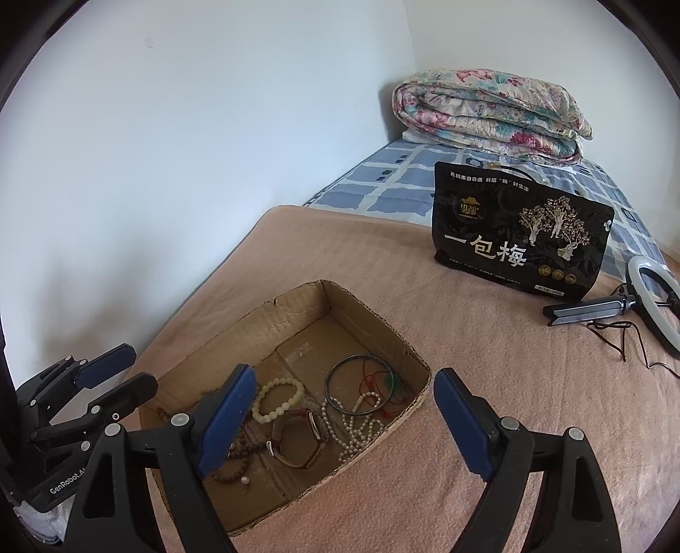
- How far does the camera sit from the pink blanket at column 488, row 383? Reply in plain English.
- The distance between the camera and the pink blanket at column 488, row 383 comes out to 23.0 cm.
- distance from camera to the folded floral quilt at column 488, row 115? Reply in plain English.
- The folded floral quilt at column 488, row 115 sits 63.3 cm from the camera.
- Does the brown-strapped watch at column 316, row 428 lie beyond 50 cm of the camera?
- Nope.
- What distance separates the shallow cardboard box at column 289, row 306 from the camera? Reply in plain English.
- Seen from the camera, the shallow cardboard box at column 289, row 306 lies at a depth of 28.9 cm.
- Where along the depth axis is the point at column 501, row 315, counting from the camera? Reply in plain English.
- Measured from the camera, the point at column 501, row 315 is 28.2 cm away.
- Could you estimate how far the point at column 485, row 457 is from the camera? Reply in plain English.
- The distance between the lens and the point at column 485, row 457 is 6.1 cm.
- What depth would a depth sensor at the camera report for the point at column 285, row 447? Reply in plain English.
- From where the picture was taken, the point at column 285, row 447 is about 21.8 cm away.
